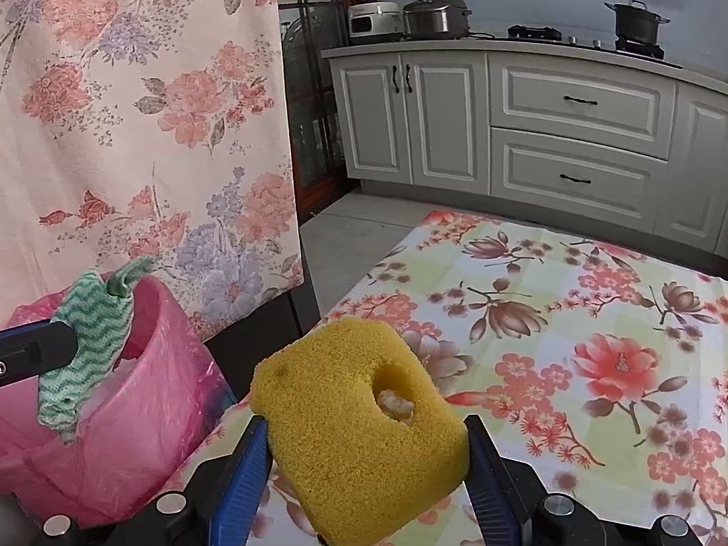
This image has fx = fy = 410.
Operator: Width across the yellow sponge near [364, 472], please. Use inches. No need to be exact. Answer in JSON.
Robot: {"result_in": 2}
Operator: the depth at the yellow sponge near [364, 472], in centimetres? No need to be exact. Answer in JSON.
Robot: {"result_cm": 10}
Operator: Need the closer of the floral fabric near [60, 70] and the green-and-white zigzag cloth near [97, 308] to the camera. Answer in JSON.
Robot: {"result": "green-and-white zigzag cloth"}
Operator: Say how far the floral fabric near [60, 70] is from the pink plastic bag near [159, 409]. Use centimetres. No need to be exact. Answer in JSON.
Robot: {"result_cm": 39}
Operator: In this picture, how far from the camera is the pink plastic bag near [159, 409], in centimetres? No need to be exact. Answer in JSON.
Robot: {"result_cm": 26}
